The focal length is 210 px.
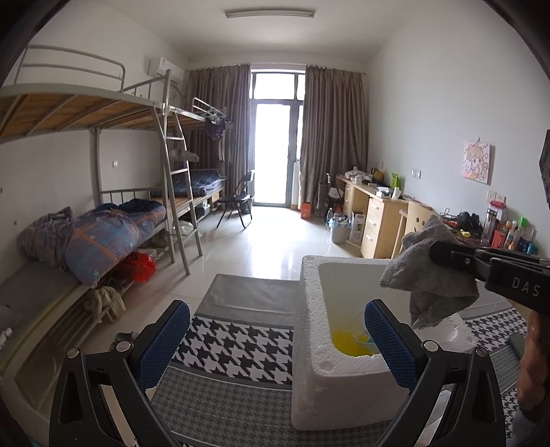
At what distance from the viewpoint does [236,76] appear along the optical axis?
2.927 metres

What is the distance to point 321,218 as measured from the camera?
11.492 feet

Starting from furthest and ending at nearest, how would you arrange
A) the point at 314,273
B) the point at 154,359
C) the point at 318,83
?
the point at 318,83 > the point at 314,273 > the point at 154,359

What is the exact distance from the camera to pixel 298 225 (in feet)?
10.314

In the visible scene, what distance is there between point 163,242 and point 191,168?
207.9 cm

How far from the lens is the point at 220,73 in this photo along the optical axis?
289.4 cm

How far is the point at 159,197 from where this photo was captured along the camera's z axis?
7.410 feet

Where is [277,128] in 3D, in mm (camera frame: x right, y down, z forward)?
(23, -1994, 3447)

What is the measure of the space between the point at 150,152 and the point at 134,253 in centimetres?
196.4

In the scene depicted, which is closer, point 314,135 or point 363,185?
point 363,185

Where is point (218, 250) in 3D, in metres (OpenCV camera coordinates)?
(-0.640, 0.117, 2.274)

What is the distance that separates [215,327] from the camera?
35.3 cm

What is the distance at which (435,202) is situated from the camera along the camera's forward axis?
157.4 cm

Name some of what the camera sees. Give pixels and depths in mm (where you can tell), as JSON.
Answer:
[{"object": "white foam box", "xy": [309, 330], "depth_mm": 161}, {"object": "grey cloth", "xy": [430, 275], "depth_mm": 140}, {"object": "houndstooth tablecloth", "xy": [237, 347], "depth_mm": 315}, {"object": "bunk bed", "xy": [43, 289]}]

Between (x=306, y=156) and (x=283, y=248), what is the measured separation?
6.225 feet

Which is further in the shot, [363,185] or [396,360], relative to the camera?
[363,185]

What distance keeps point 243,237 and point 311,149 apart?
1982 mm

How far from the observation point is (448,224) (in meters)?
1.068
